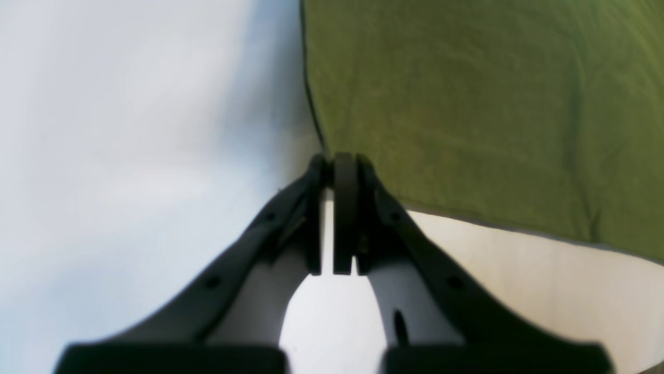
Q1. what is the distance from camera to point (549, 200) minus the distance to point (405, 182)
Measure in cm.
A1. Roughly 2.3 cm

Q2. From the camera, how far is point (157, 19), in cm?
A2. Roughly 13.5 cm

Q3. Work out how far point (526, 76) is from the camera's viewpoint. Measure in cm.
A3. Roughly 17.9 cm

